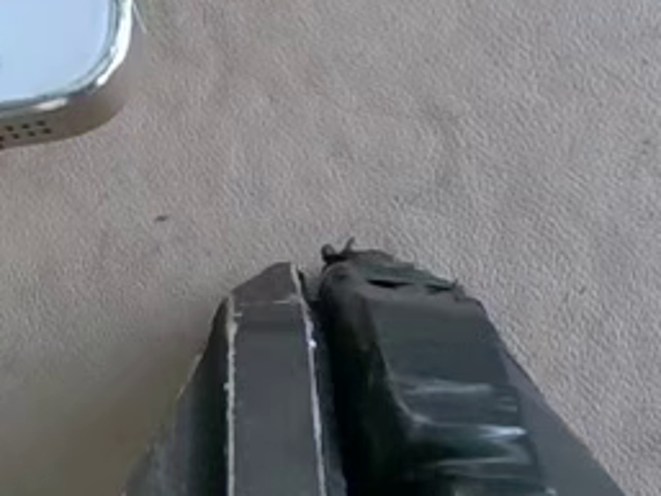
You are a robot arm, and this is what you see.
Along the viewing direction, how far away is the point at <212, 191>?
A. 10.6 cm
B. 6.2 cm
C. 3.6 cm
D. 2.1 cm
A. 10.6 cm
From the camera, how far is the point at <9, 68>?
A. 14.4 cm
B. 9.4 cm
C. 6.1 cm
B. 9.4 cm
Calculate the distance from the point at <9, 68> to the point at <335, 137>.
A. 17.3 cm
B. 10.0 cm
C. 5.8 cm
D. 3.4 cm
D. 3.4 cm
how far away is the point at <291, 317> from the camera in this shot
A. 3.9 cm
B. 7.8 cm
B. 7.8 cm
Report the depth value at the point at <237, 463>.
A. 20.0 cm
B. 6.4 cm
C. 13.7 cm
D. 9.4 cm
B. 6.4 cm
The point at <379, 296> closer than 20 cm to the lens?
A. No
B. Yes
B. Yes
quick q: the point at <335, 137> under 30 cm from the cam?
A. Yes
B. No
A. Yes
